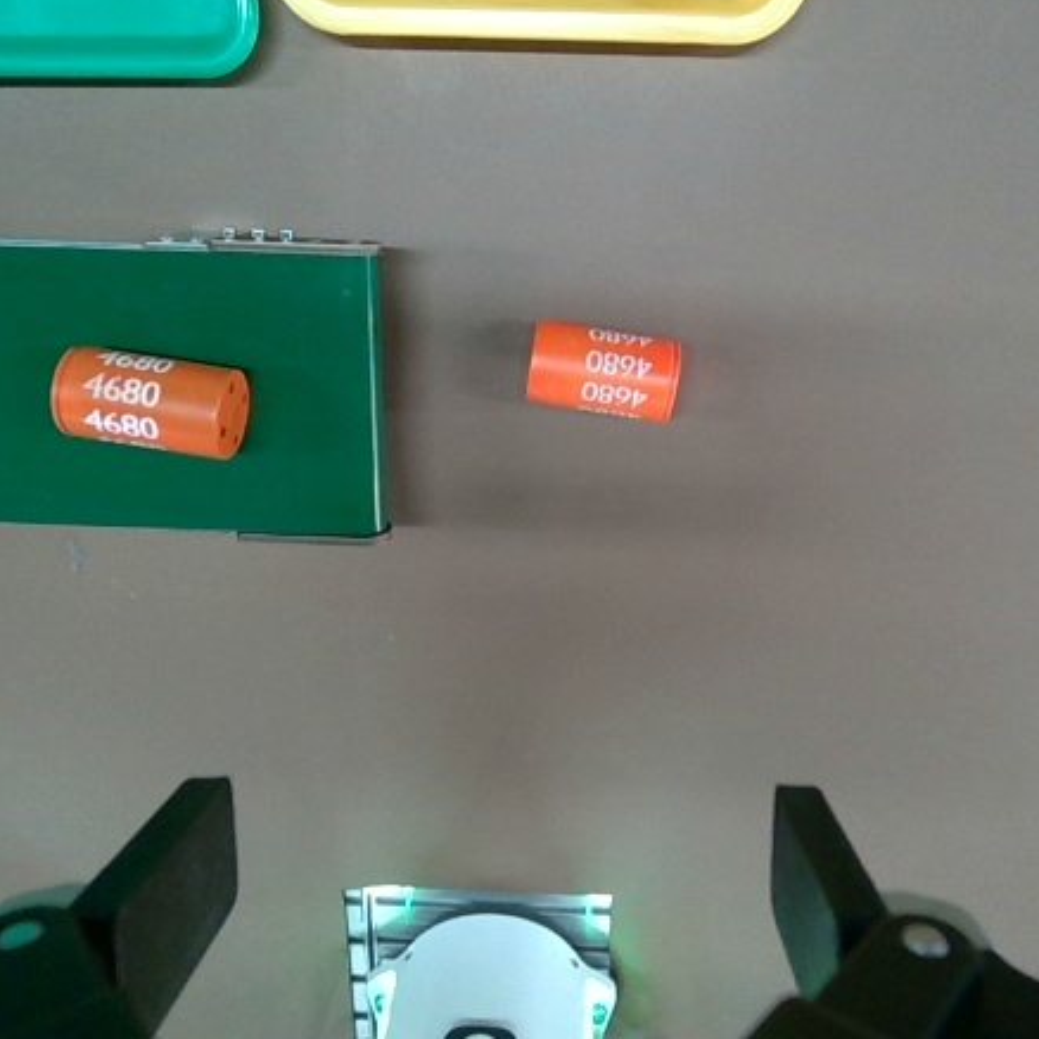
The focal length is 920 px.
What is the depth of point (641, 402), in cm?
49.9
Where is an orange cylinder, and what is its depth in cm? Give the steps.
Position in the image: (110, 397)
Endpoints: (54, 386), (248, 417)
Span in pixels = √((248 - 54)² + (417 - 386)²) = 196 px
Real span ≈ 9.4 cm
Depth = focal length · real span / span in pixels = 920 · 9.4 / 196 = 44.1 cm
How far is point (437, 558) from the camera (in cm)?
57.9
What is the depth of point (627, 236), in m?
0.509
